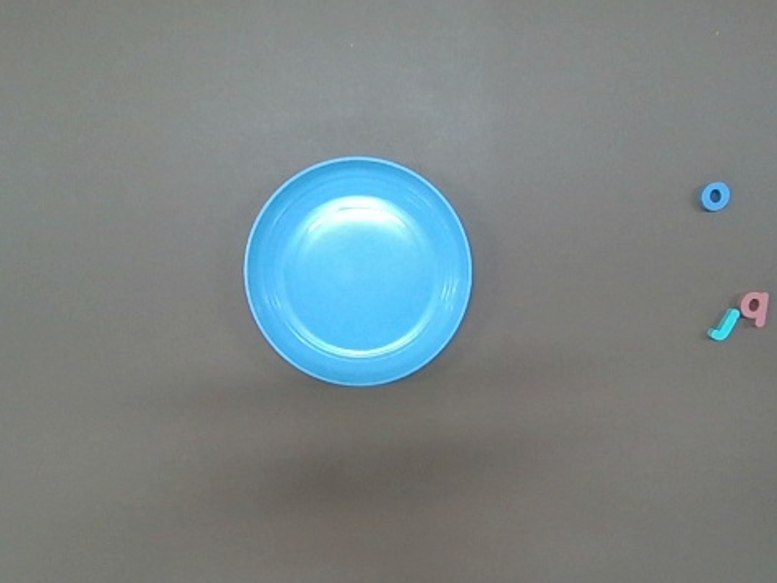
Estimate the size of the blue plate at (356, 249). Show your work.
Physical size: about 19.7 cm
Edges: (358, 157), (358, 384)
Size in the image = 384 - 157 = 227 px
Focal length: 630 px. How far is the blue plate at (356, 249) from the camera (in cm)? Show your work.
Depth = focal length * physical size / size in the image = 630 * 19.7 / 227 = 54.7 cm
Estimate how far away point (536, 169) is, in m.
0.556
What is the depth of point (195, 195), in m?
0.555
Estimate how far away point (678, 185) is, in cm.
56.1
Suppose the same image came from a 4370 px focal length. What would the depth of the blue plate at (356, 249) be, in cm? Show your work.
Depth = focal length * physical size / size in the image = 4370 * 19.7 / 227 = 379.2 cm
